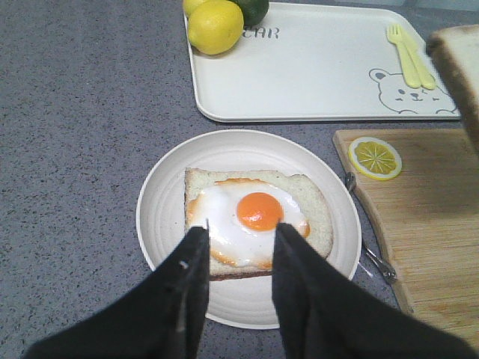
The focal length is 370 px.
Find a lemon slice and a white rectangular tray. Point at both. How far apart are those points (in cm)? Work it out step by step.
Lemon slice: at (371, 155), depth ≈ 40.1 cm
White rectangular tray: at (316, 63), depth ≈ 53.0 cm
Difference across the image ≈ 13.9 cm
Depth difference = 53.0 − 40.1 = 12.9 cm
Distance = √(difference across the image² + depth difference²) = √(13.9² + 12.9²) = 19.0 cm
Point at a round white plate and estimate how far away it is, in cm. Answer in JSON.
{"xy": [240, 302], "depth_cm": 29.7}
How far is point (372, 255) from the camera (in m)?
0.339
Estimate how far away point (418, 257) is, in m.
0.332
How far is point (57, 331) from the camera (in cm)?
26.6
